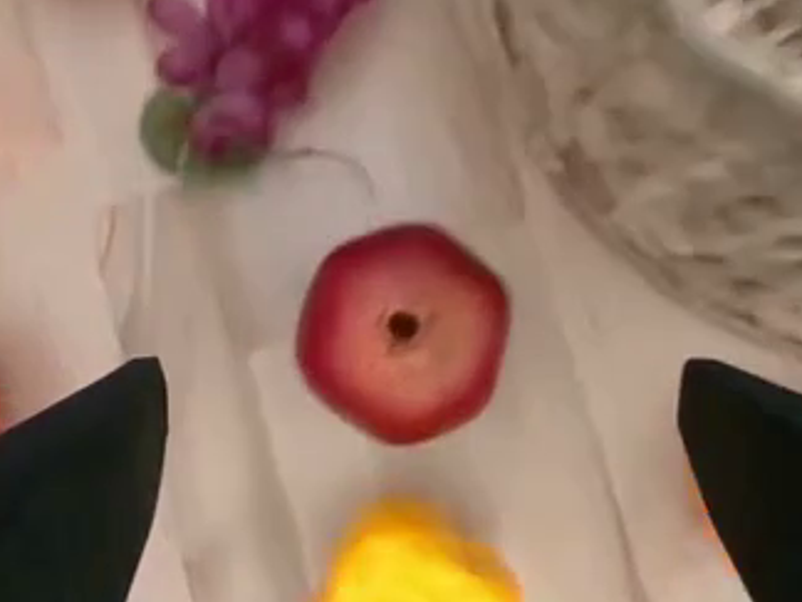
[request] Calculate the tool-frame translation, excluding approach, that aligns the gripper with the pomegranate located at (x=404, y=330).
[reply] 0.002m to the right and 0.066m down.
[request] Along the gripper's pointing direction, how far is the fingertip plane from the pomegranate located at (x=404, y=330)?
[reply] 0.151m.
